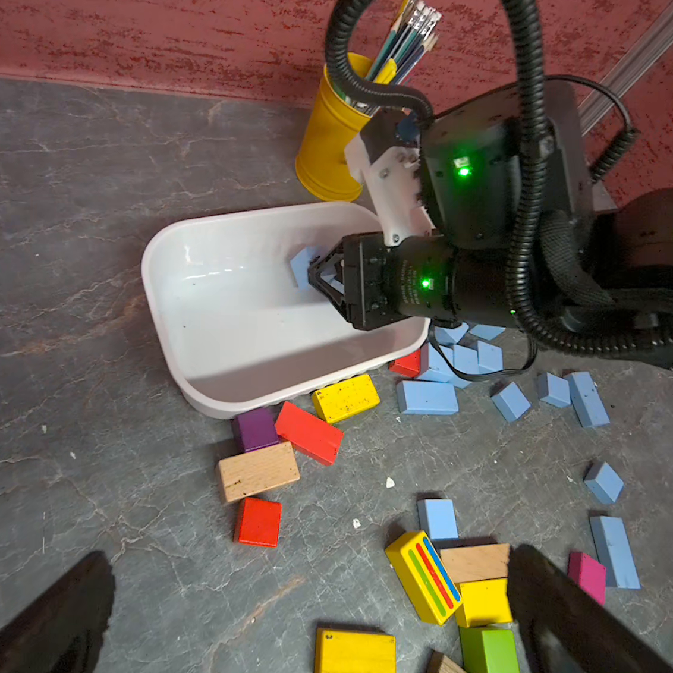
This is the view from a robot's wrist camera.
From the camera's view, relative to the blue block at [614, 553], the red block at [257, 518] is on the left.
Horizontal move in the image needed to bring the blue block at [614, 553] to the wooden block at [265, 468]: left.
